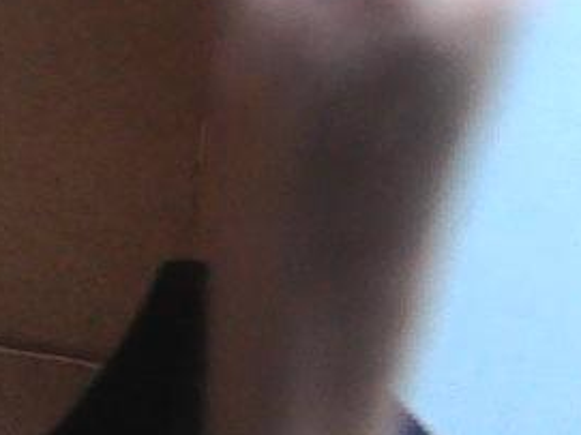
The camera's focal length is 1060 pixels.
Q1. Estimate the distance from the camera to point (532, 279). [centimetres] Digits only.
A1. 23.1

Q2. How far apart are point (348, 427) and point (468, 292) in real space, point to point? [centimetres] Digits only.
A2. 14.4

Q3. Which lies at a shorter distance from the camera: point (320, 431) or point (522, 341)?
A3. point (320, 431)

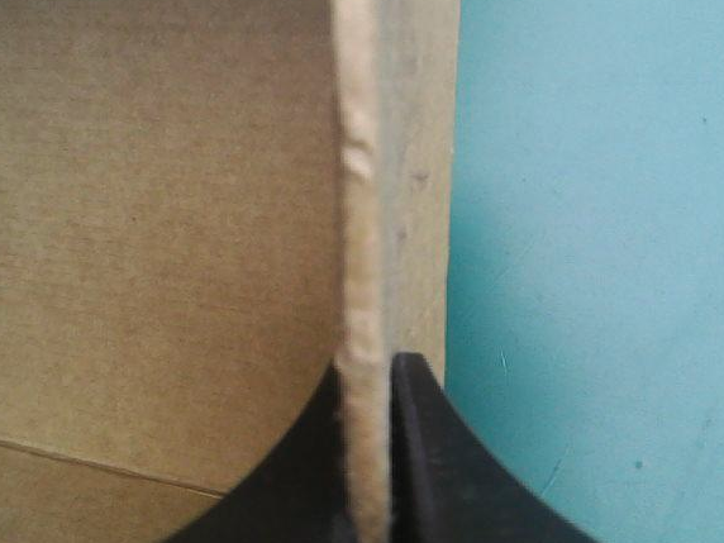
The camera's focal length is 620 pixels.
Q4. Estimate the distance from the camera to point (139, 165). [centimetres] Digits only.
A4. 17.0

Q5. How far apart are point (139, 165) and point (703, 153) in real space, point to point? [centimetres] Digits only.
A5. 26.7

Q6. Which lies at a shorter distance from the camera: point (500, 29) or point (63, 89)?
A6. point (63, 89)

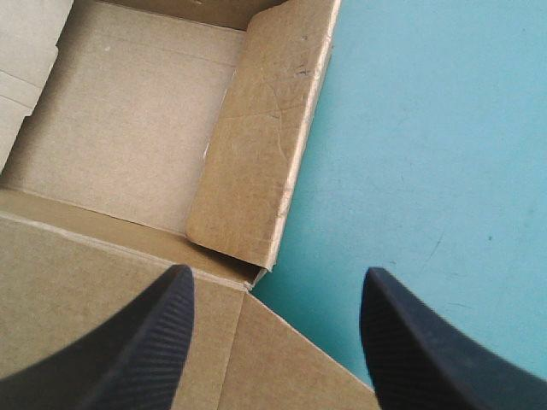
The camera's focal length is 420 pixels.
Q7. Estimate the distance from the camera to point (378, 383). [centimetres] Digits only.
A7. 10.5

Q8. How far apart are point (511, 301) and point (459, 24) in real space, point to point? [centimetres] Digits only.
A8. 21.5

Q9. Which lies at a shorter distance from the camera: point (309, 95) or point (459, 24)?
A9. point (309, 95)

